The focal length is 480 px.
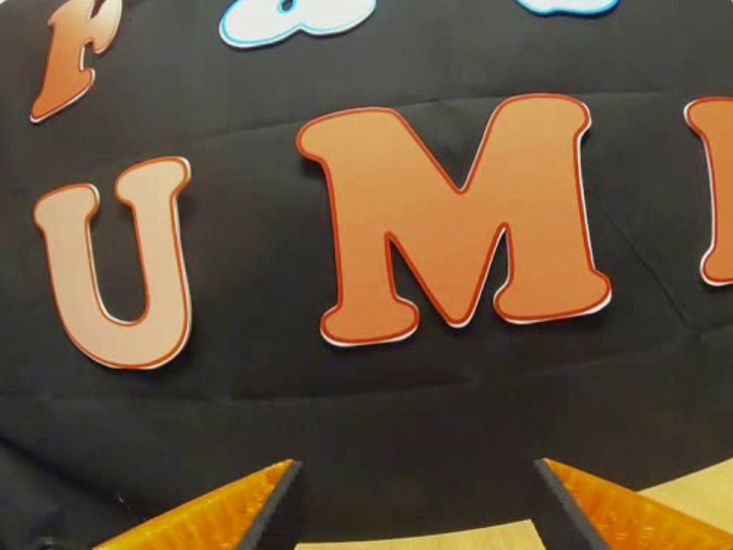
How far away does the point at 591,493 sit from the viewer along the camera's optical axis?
0.114 metres

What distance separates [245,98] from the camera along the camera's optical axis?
0.627 metres

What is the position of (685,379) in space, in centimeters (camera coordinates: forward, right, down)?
(59.1, 49.2, 18.9)

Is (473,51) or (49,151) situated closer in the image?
(473,51)

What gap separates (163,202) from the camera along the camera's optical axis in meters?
0.642

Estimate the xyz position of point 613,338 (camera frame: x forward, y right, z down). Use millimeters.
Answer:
(588, 346, 103)

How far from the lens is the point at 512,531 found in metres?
0.624

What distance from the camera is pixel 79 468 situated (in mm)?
688

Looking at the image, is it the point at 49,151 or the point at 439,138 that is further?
the point at 49,151

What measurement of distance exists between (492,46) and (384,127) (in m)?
0.215

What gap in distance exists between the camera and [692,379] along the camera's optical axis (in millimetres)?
590

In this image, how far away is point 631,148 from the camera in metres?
0.565

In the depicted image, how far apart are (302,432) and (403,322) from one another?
0.241 m

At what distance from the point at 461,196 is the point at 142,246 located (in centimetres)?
46.9

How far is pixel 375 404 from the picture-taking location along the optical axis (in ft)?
2.069

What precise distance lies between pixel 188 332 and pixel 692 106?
2.817ft

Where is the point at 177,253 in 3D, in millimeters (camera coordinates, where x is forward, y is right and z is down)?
(641, -275, -34)

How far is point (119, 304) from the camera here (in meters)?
0.663

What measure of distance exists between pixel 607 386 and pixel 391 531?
441 millimetres

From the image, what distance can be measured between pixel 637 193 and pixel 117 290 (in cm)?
78.9
